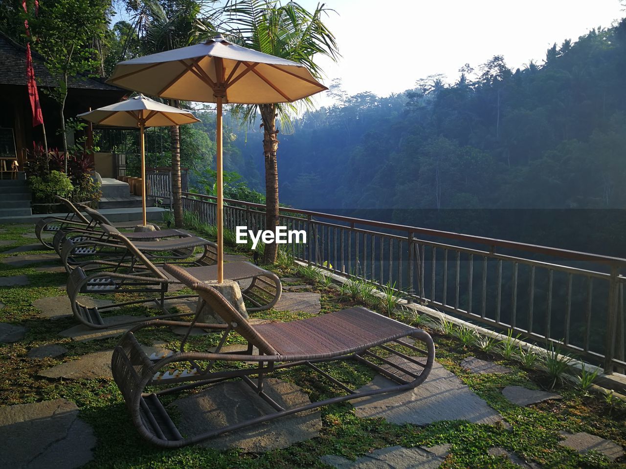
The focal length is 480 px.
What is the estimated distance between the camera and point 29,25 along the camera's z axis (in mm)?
12375

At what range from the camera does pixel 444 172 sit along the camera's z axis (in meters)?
54.0

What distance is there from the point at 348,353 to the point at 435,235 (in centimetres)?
241

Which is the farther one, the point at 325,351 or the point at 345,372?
the point at 345,372

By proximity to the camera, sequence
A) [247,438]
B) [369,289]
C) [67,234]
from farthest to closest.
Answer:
[67,234], [369,289], [247,438]

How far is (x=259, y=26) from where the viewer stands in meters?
7.12

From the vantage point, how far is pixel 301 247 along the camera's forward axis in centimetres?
754

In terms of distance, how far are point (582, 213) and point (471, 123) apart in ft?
64.6

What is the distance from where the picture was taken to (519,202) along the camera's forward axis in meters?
46.8

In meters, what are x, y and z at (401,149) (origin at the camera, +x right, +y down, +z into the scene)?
(11.27, -10.83, 61.03)

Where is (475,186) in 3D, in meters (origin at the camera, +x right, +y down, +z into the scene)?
(17.47, -5.18, 51.66)

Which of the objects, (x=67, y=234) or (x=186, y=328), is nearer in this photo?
(x=186, y=328)

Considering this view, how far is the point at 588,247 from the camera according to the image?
38.0 m

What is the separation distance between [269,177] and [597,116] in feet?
156

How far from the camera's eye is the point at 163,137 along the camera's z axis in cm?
2672

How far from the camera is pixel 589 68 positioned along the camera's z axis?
154 feet

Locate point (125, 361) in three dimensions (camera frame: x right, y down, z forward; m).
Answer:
(-0.99, 0.67, 2.54)

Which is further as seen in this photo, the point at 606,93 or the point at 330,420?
the point at 606,93

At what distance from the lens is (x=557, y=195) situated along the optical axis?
44156mm

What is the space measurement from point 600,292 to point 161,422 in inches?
1393

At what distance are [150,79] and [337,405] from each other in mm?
3400

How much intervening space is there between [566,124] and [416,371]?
52.4 meters

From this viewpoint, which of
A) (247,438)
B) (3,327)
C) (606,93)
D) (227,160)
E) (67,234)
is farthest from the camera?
(227,160)
